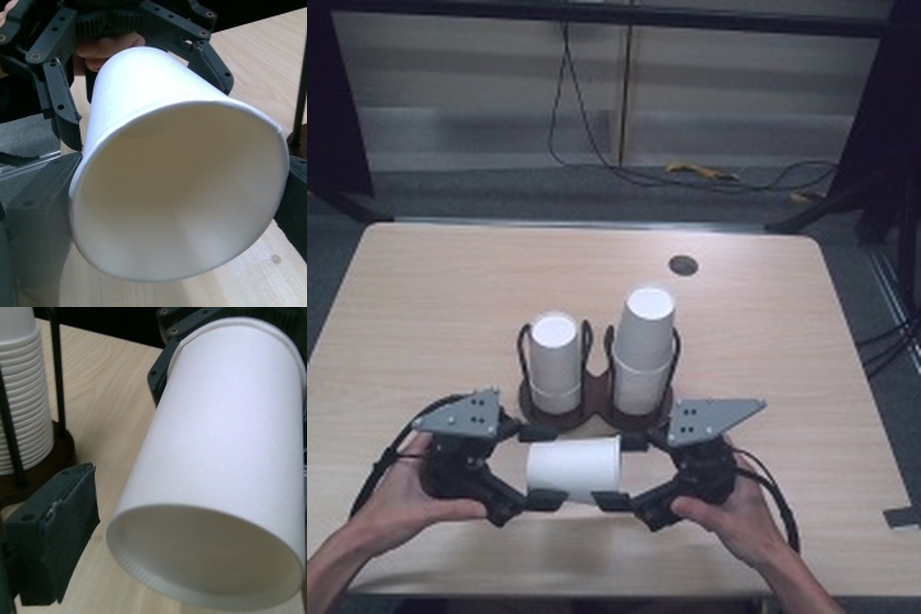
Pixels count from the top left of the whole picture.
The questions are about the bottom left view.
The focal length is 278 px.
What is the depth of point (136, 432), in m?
0.301
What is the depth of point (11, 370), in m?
0.167
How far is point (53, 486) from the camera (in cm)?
8.0
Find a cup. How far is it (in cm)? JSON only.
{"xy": [224, 466], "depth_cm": 6.9}
